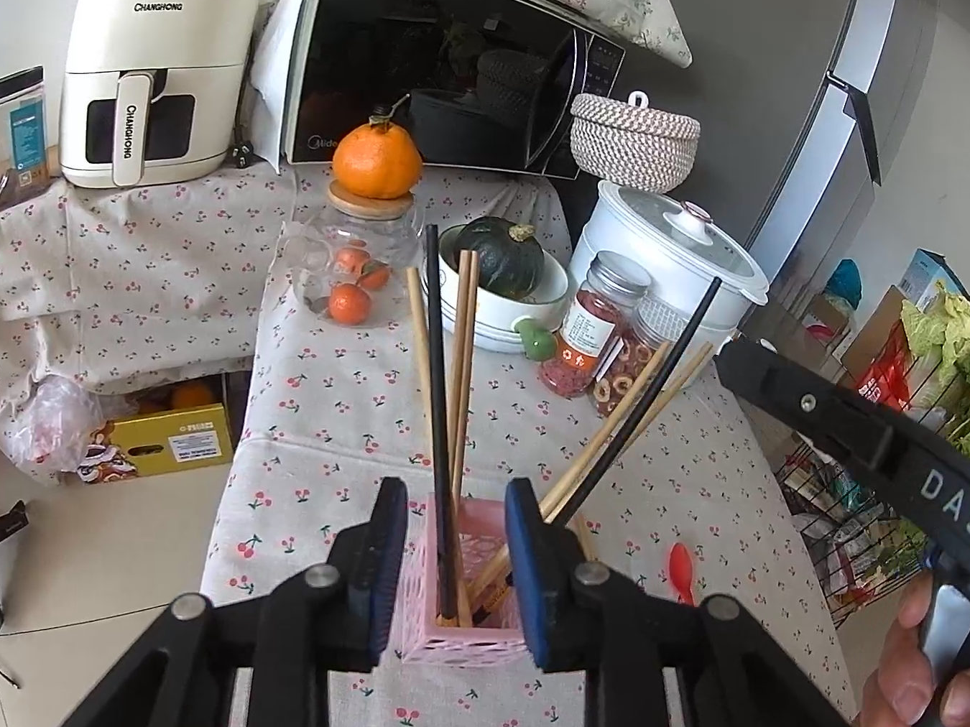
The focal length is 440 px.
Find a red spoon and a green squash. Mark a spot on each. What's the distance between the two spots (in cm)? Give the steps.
Red spoon: pixel (680, 565), depth ~ 32.2 cm
Green squash: pixel (511, 261), depth ~ 42.2 cm
Difference in the image plane ~ 31.0 cm
Depth difference = 42.2 - 32.2 = 10.0 cm
Straight-line distance = sqrt(difference in the image plane**2 + depth difference**2) = sqrt(31.0**2 + 10.0**2) = 32.6 cm
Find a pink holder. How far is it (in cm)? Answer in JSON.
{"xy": [483, 650], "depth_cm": 20.8}
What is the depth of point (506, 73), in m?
0.450
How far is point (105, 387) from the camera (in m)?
0.421
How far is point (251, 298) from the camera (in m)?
0.529
